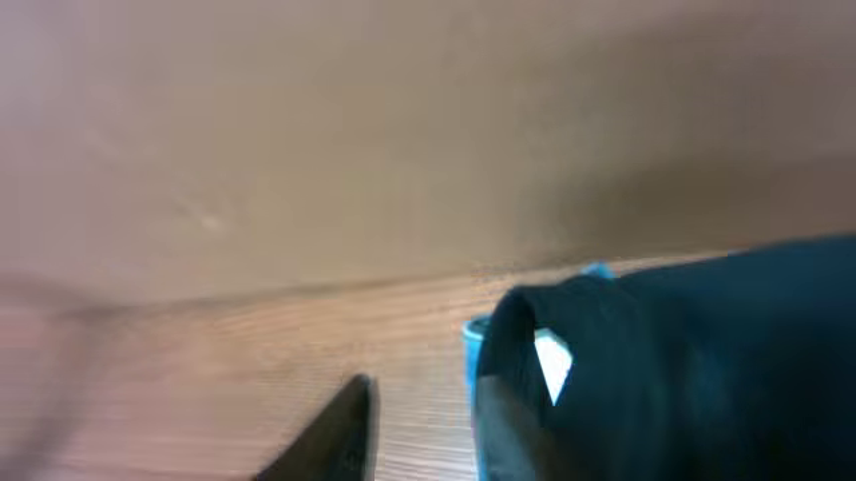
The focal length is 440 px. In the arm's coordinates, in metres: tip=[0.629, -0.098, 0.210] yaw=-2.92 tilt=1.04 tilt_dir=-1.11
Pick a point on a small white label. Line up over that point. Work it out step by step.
Small white label: pixel (551, 348)
Spot straight below the gripper: (556, 469)
Offset right in the image ≈ 0.025 m
Offset up in the image ≈ 0.020 m
Image right, in the arm's axes = (cos(yaw), sin(yaw)) = (cos(-2.92), sin(-2.92)) = (-0.976, -0.220)
Image up, in the arm's axes = (-sin(yaw), cos(yaw)) = (0.220, -0.976)
Move = offset right · image right + offset up · image up = 0.025 · (-0.976, -0.220) + 0.020 · (0.220, -0.976) = (-0.020, -0.025) m
Goal = tip + move = (0.629, -0.098) + (-0.020, -0.025) = (0.609, -0.123) m
Distance to move = √((-0.020)² + (-0.025)²) = 0.032 m
Lined up before moving (within 0.02 m)? 0.032 ≥ 0.02, so no
